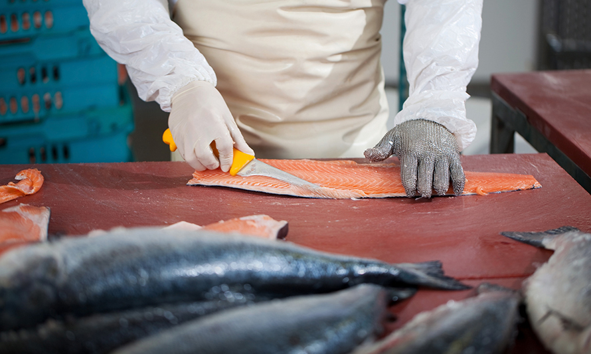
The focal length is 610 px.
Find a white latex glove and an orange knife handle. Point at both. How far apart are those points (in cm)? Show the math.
White latex glove: at (204, 127), depth ≈ 95.9 cm
Orange knife handle: at (235, 161), depth ≈ 99.8 cm
Difference across the image ≈ 6.9 cm
Depth difference = 99.8 - 95.9 = 3.9 cm
Distance = √(difference across the image² + depth difference²) = √(6.9² + 3.9²) = 7.9 cm
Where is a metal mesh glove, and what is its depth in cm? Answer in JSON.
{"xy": [422, 157], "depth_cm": 95.1}
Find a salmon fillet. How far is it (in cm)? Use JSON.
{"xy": [354, 180], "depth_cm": 98.7}
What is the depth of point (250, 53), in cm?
115.0
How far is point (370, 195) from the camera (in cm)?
95.9
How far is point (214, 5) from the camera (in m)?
1.127
